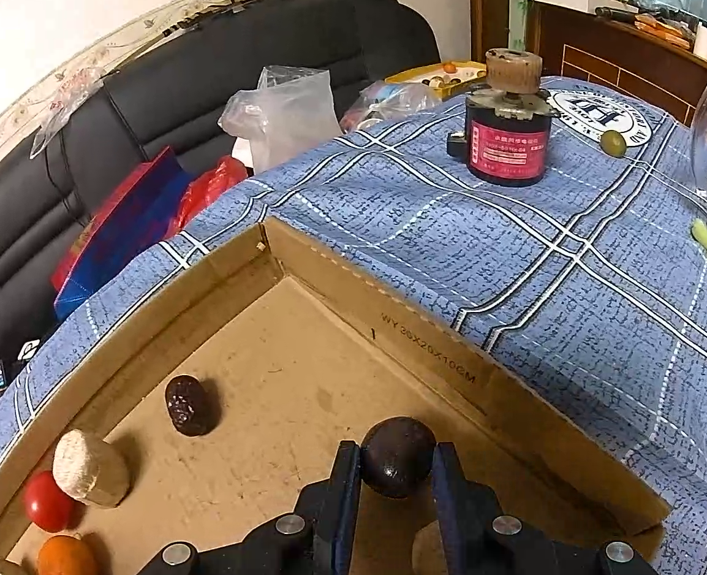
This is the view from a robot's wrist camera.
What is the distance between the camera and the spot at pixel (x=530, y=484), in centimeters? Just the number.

11.0

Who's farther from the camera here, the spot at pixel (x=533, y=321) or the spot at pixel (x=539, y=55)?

spot at pixel (x=539, y=55)

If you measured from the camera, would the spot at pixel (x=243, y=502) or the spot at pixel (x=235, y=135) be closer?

spot at pixel (x=243, y=502)

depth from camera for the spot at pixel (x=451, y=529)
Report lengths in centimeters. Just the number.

6.8

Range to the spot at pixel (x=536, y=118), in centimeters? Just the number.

19.5

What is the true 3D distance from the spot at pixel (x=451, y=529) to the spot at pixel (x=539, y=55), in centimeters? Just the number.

118.0

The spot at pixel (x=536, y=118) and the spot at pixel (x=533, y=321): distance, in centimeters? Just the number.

13.0

